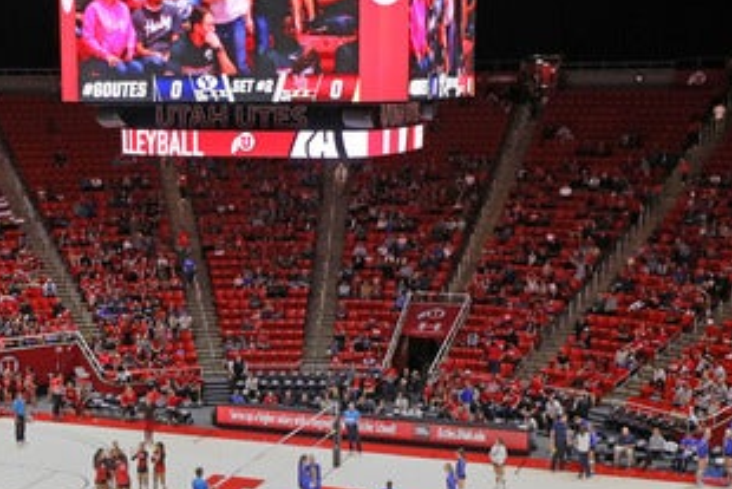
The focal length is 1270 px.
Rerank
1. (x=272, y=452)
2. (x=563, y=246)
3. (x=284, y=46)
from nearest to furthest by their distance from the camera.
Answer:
(x=284, y=46)
(x=272, y=452)
(x=563, y=246)

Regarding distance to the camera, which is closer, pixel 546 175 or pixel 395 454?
pixel 395 454

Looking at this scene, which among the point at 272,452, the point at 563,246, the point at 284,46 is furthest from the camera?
the point at 563,246

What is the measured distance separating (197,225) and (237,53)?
65.7ft

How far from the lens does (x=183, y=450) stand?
3060 centimetres

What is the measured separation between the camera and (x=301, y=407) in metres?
33.2

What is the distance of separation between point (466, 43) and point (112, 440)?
1361cm

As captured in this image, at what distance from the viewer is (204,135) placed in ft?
72.9

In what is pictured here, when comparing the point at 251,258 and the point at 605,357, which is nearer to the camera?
the point at 605,357

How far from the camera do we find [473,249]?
38728 mm

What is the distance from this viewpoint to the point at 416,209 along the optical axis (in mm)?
40794

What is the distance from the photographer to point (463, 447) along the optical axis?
30887mm

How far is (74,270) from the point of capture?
127 feet

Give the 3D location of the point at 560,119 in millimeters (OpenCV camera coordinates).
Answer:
(6416, -4156, 43545)

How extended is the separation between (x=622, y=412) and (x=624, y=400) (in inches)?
22.2

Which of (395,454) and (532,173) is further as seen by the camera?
(532,173)

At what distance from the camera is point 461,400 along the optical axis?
31867 millimetres

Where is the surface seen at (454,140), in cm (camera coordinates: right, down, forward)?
(293, -349, 4355)

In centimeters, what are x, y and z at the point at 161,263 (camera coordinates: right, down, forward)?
(-629, 58, 3893)

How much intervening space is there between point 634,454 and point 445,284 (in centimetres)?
973

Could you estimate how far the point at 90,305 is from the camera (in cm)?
3735

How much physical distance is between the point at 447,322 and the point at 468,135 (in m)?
9.64

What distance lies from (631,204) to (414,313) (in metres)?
7.51
